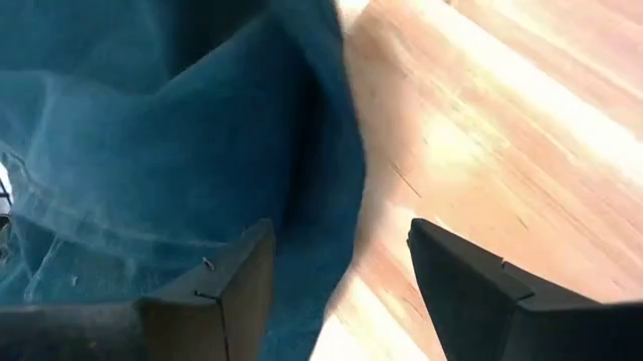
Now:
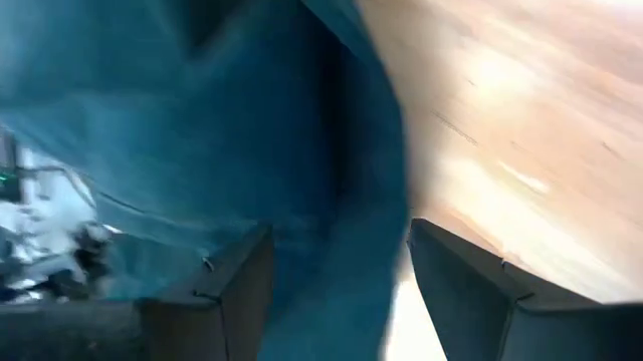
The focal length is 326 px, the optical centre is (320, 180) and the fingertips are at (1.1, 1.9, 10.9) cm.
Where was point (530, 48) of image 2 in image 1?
[476, 124]
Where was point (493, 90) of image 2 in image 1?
[442, 153]
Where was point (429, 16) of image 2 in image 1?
[399, 75]
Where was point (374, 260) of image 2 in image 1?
[309, 294]
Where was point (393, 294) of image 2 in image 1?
[319, 326]
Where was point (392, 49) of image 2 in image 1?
[365, 97]
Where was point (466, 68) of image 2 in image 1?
[423, 128]
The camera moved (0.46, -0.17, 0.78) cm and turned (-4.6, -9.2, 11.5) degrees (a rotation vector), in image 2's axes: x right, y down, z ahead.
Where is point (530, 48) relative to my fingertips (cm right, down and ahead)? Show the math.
Match in image 1: (476, 124)
Lens distortion: small
With the camera's turn undone = (476, 124) rotated by (4.6, 9.2, -11.5) degrees = (531, 50)
Disparity in y = 50 - 48 = 2 px, too small to triangulate
Depth by eye ≈ 12.5 cm
Right of the camera ≈ 8.2 cm
Down from the camera ≈ -5.2 cm
Offset = (right, down, depth) - fingertips = (8.2, -5.2, 12.5) - (1.1, 1.9, 10.9) = (7.1, -7.1, 1.6) cm
Between the fingers? no
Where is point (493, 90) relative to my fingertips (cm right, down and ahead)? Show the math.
Match in image 1: (442, 153)
Lens distortion: small
With the camera's turn undone = (442, 153) rotated by (4.6, 9.2, -11.5) degrees = (496, 92)
Disparity in x = 496 - 493 = 3 px, too small to triangulate
Depth by eye ≈ 13.6 cm
Right of the camera = (x - centre x) · depth / focal length = (493 - 320) · 13.6 / 326 = 7.2 cm
Down from the camera = (y - centre y) · depth / focal length = (90 - 180) · 13.6 / 326 = -3.8 cm
Offset = (right, down, depth) - fingertips = (7.2, -3.8, 13.6) - (1.1, 1.9, 10.9) = (6.1, -5.7, 2.7) cm
Between the fingers? no
